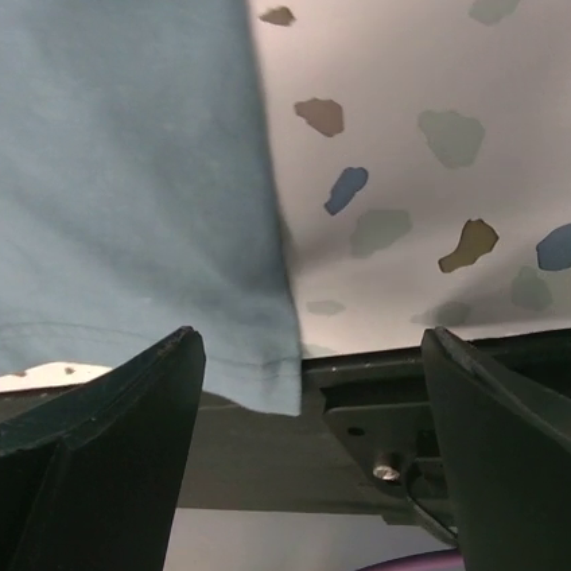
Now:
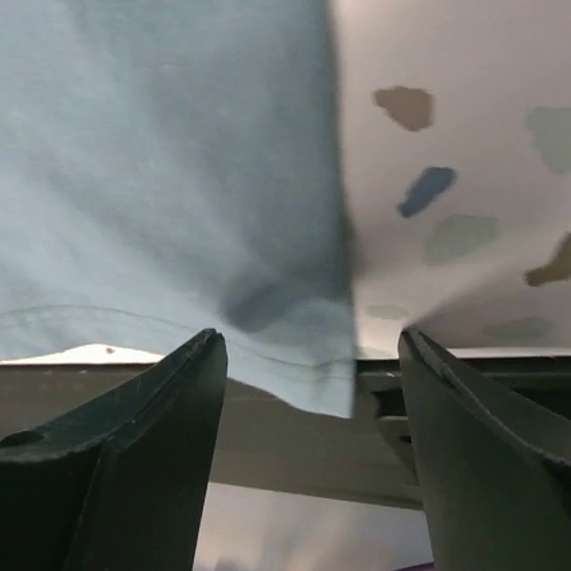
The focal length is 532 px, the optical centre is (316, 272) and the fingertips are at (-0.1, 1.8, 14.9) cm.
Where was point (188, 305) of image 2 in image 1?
[143, 314]
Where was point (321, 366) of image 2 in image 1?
[269, 365]
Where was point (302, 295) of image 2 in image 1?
[247, 296]
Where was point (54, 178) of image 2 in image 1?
[17, 194]
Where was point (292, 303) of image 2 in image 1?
[239, 304]
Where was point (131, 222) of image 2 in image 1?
[89, 234]
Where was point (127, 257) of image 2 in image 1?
[86, 269]
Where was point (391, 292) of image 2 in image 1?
[326, 288]
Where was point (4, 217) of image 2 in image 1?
out of view
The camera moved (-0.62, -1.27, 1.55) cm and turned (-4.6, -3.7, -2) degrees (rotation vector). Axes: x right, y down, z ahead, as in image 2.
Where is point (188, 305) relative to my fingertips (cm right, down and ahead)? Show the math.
Match in image 1: (143, 314)
Lens distortion: small
With the camera's turn undone = (143, 314) rotated by (4.6, 3.7, 2) degrees = (180, 265)
Shift in y = 265 - 305 = -40 px
Pixels from centre = 265 - 272 = -7 px
Depth = (focal length × move down - pixels from centre × move ahead) / shift = (532 × (-1.27) - (-7) × 1.55) / (-40) = (-675.64 - (-10.85)) / (-40) = -664.79 / (-40) = 16.6 cm
Right of the camera = (x - centre x) × depth / focal length = (188 - 316) × 16.6 / 532 = -4.0 cm
Down from the camera = (y - centre y) × depth / focal length = (305 - 272) × 16.6 / 532 = 1.0 cm
From the fingertips = (right, down, depth) - fingertips = (-4.0, 1.0, 16.6) - (-0.1, 1.8, 14.9) = (-3.9, -0.8, 1.7) cm
Would closing now pinch that exact spot? no
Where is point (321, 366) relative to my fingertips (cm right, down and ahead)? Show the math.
Match in image 1: (269, 365)
Lens distortion: small
With the camera's turn undone = (269, 365) rotated by (4.6, 3.7, 2) degrees = (301, 320)
Shift in y = 320 - 366 = -46 px
Pixels from centre = 320 - 272 = 48 px
Depth = (focal length × move down - pixels from centre × move ahead) / shift = (532 × (-1.27) - 48 × 1.55) / (-46) = (-675.64 - 74.4) / (-46) = -750.04 / (-46) = 16.3 cm
Right of the camera = (x - centre x) × depth / focal length = (321 - 316) × 16.3 / 532 = 0.2 cm
Down from the camera = (y - centre y) × depth / focal length = (366 - 272) × 16.3 / 532 = 2.9 cm
From the fingertips = (right, down, depth) - fingertips = (0.2, 2.9, 16.3) - (-0.1, 1.8, 14.9) = (0.3, 1.1, 1.4) cm
Would closing now pinch that exact spot? maybe
